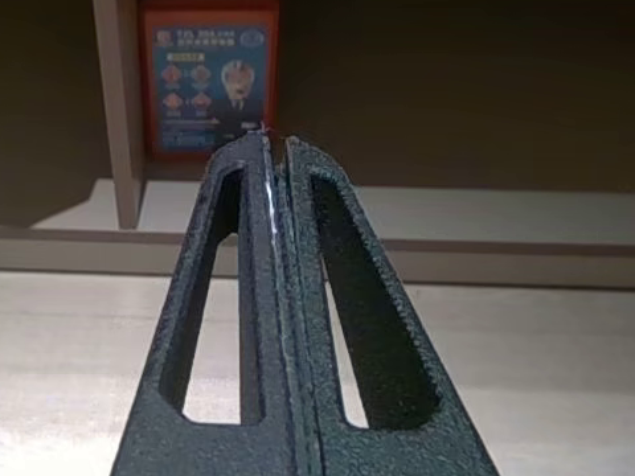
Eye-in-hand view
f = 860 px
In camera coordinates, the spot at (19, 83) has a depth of 99.5 centimeters.
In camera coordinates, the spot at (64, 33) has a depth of 106.5 centimeters.
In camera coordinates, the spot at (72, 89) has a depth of 99.6 centimeters.
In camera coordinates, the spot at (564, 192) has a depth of 96.7 centimeters.
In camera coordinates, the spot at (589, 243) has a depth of 92.4 centimeters.
